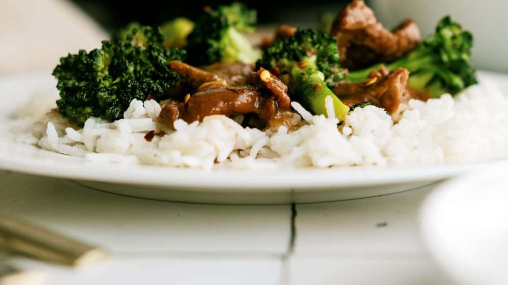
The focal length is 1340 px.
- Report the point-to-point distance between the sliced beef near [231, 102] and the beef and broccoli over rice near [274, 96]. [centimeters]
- Approximately 1.6 cm.
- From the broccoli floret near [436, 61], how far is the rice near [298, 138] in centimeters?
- Approximately 11.2 cm.
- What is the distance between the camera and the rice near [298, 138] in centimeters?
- Approximately 44.9 cm.
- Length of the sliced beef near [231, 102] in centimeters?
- Approximately 4.5 cm.
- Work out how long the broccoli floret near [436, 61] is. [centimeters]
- Approximately 5.0 cm.
